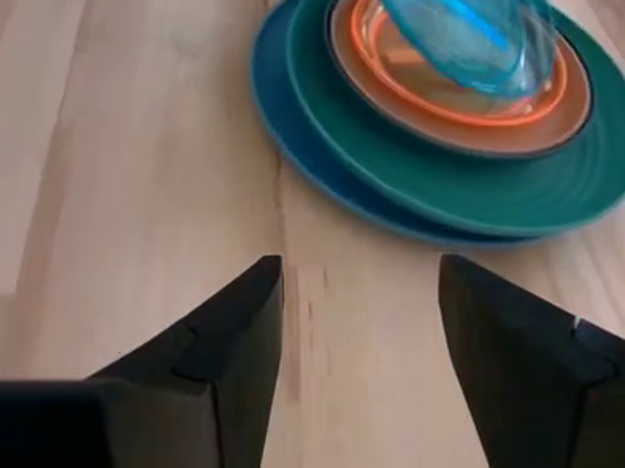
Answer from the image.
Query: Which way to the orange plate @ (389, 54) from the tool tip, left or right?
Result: right
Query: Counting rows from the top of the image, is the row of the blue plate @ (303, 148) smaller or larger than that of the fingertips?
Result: smaller
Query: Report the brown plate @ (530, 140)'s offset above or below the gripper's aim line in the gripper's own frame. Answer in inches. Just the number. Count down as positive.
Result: 1.2
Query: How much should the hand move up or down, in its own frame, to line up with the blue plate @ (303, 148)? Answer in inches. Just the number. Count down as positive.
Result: 1.3
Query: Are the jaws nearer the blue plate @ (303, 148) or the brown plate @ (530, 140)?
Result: blue plate
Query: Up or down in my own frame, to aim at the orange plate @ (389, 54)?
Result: up
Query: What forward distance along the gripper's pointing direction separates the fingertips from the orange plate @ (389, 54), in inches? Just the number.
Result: 10.0
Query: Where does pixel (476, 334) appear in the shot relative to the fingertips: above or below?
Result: below
